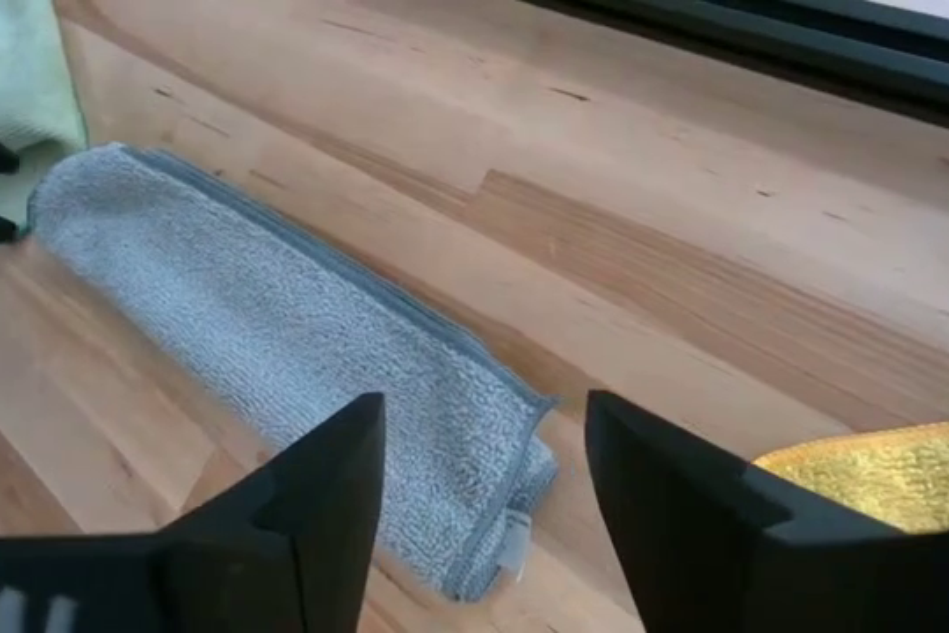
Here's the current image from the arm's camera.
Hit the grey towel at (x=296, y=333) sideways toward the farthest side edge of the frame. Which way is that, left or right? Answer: right
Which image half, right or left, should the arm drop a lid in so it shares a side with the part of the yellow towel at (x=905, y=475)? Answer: right
